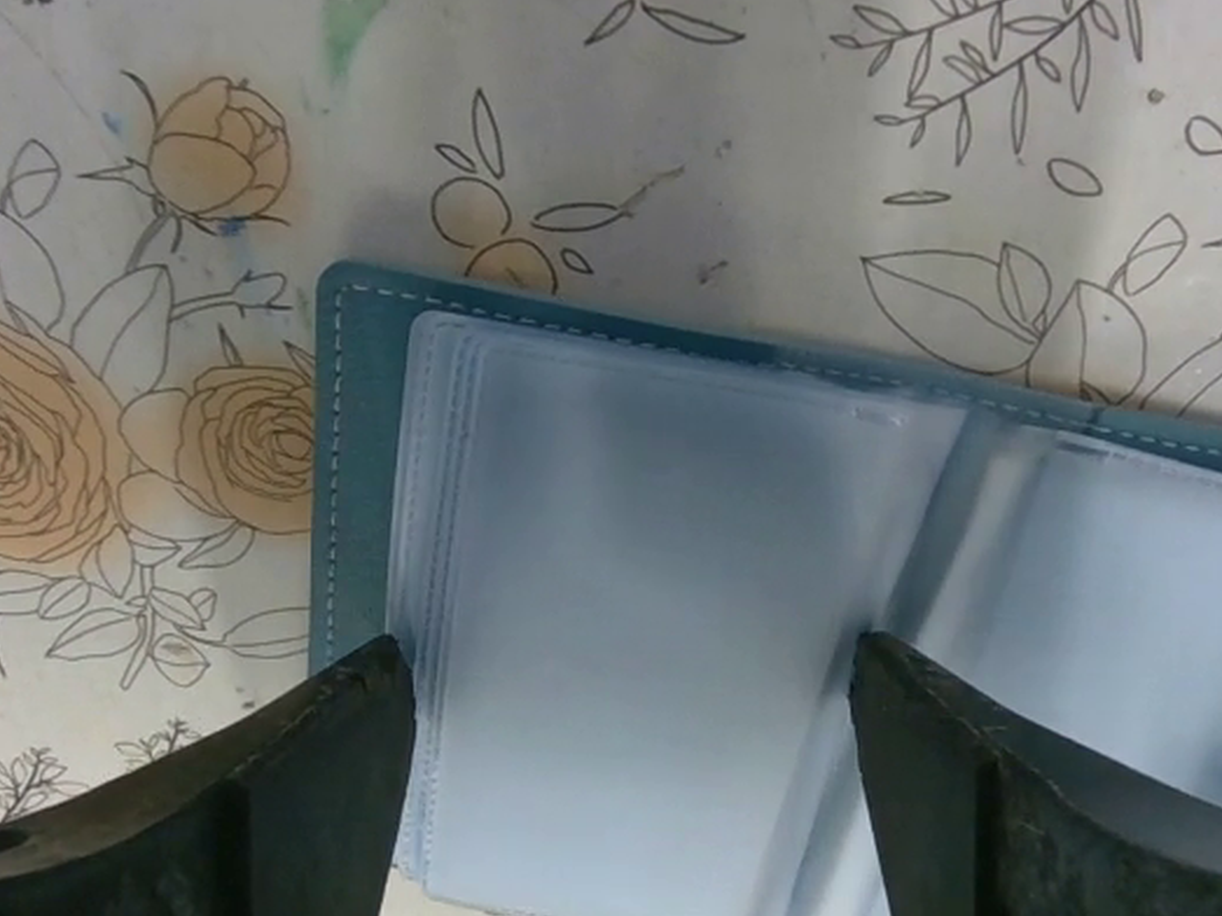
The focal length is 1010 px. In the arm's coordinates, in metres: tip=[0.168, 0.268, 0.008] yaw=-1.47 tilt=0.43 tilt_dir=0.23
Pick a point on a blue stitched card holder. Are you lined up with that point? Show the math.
Blue stitched card holder: at (639, 501)
Going straight down, the gripper lands at: (632, 659)
Gap right in the image ~ 0.001 m
Gap up in the image ~ 0.027 m
Image right, in the arm's axes = (cos(yaw), sin(yaw)) = (cos(-1.47), sin(-1.47)) = (0.101, -0.995)
Image up, in the arm's axes = (-sin(yaw), cos(yaw)) = (0.995, 0.101)
Move = gap right * image right + gap up * image up = 0.001 * (0.101, -0.995) + 0.027 * (0.995, 0.101) = (0.027, 0.002) m
Target = tip + move = (0.168, 0.268) + (0.027, 0.002) = (0.195, 0.270) m
Distance to move = sqrt(0.027**2 + 0.002**2) = 0.027 m
Lined up (within 0.02 m)? 0.027 >= 0.02, so no
